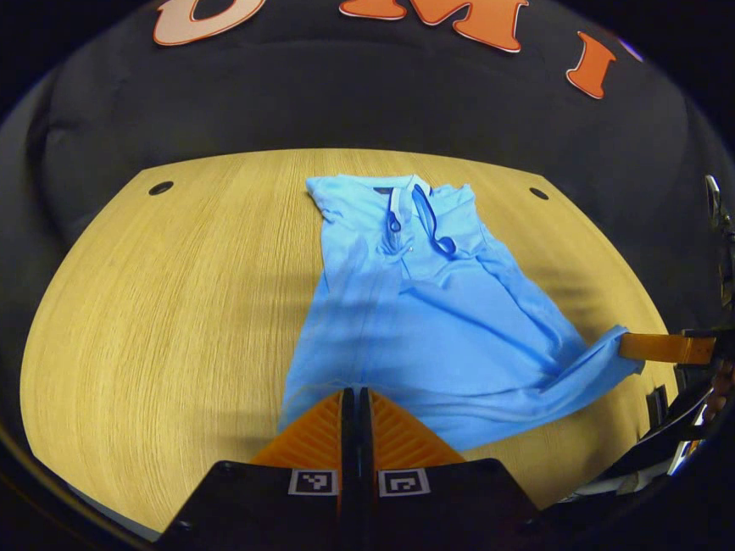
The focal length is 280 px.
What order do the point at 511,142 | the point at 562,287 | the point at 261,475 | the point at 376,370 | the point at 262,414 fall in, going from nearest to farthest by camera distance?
the point at 261,475, the point at 262,414, the point at 376,370, the point at 562,287, the point at 511,142

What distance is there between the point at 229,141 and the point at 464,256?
55.1 centimetres

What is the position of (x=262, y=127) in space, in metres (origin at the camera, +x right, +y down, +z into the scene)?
(-0.218, -0.361, 0.466)

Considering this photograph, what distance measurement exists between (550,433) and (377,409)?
0.216 m

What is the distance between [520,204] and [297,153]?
49.9 centimetres

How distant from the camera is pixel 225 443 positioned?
0.518ft

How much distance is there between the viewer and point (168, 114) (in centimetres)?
36.2

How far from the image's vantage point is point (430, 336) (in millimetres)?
251

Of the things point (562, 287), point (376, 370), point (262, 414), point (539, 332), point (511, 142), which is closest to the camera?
point (262, 414)

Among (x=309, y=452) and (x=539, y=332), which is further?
(x=539, y=332)

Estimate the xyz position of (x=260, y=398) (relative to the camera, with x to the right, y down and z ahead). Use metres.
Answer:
(-0.089, 0.117, 0.193)

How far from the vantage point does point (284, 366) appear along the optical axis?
0.218 metres

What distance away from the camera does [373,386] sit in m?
0.210

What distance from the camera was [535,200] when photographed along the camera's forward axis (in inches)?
20.29

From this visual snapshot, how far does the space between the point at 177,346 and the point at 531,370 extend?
36.1 centimetres

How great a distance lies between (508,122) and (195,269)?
2.323 feet

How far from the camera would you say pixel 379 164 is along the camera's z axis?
1.727 ft

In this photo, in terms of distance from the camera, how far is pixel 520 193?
0.525 m

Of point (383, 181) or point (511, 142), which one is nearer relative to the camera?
point (383, 181)

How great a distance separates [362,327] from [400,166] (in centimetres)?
43.1

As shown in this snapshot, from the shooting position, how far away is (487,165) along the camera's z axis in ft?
1.999

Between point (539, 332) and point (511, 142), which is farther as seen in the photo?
point (511, 142)

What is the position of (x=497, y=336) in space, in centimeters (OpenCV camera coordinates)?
(13.7, 7.2, 25.5)
